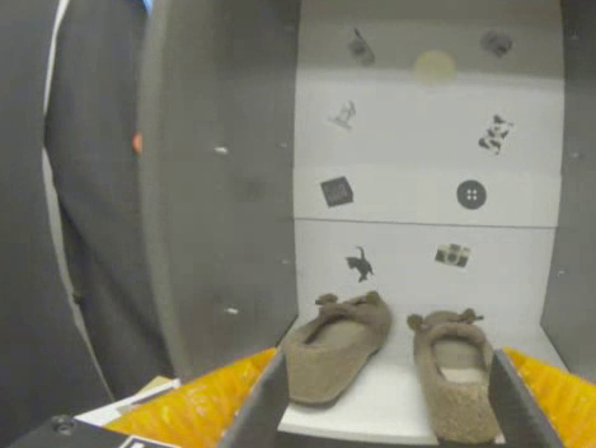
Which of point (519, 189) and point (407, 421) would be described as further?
point (519, 189)

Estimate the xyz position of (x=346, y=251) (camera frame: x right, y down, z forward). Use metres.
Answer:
(0.062, 0.041, 0.543)

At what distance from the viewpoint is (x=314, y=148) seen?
528 mm

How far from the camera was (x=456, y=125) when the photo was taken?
0.472m

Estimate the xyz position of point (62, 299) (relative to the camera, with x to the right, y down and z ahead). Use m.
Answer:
(-0.608, 0.218, 0.923)

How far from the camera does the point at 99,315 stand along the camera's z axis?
3.116 ft

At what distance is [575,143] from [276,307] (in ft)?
1.366

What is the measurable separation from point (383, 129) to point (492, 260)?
239 millimetres

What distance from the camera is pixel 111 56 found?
0.839m

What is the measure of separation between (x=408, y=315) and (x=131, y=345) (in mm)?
720

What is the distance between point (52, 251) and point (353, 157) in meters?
0.805

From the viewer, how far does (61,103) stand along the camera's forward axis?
86.3cm

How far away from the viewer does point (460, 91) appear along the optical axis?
46.3cm

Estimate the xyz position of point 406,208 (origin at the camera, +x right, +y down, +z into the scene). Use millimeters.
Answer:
(135, -23, 509)

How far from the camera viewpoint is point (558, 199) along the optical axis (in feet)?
1.464

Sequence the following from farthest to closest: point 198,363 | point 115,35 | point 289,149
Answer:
point 115,35 > point 289,149 > point 198,363

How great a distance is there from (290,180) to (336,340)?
240 millimetres

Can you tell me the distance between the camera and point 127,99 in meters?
0.845

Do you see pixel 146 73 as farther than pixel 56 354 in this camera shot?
No

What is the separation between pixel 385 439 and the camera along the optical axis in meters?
0.322

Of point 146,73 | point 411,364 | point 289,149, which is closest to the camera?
point 146,73

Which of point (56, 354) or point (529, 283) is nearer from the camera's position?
point (529, 283)

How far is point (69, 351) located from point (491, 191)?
106.0 cm
